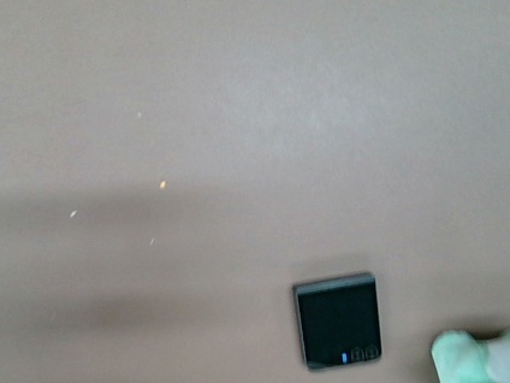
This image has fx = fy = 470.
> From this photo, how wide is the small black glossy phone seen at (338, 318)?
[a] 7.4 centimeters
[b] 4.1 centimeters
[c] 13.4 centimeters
[a]
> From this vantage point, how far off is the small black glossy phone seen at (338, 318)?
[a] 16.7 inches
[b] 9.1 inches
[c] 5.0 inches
[a]
